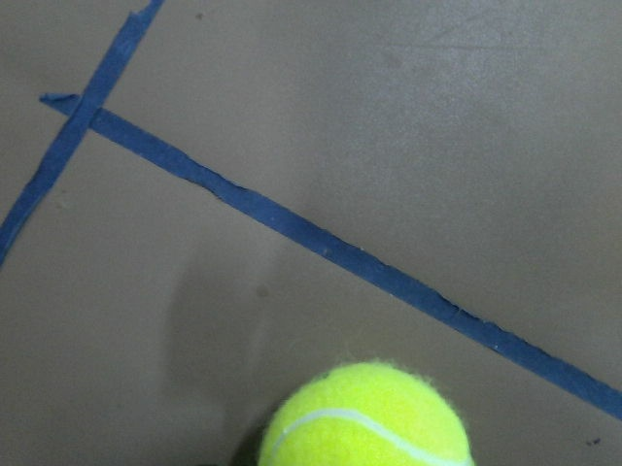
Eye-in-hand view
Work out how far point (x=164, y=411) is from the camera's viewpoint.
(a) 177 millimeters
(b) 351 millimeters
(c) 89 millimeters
a
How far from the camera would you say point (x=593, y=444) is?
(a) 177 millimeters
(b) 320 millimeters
a
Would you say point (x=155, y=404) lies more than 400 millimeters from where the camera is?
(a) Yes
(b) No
b
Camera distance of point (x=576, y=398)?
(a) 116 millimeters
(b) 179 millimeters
b
